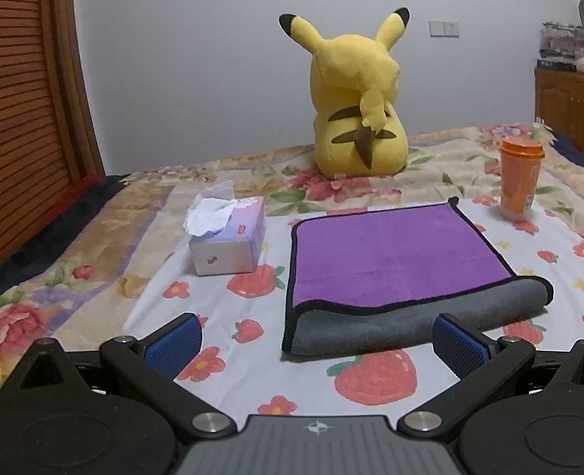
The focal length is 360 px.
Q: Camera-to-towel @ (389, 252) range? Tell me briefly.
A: 19.5 in from the camera.
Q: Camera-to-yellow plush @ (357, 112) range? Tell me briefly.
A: 31.2 in from the camera.
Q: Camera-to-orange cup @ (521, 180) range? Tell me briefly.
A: 19.5 in from the camera.
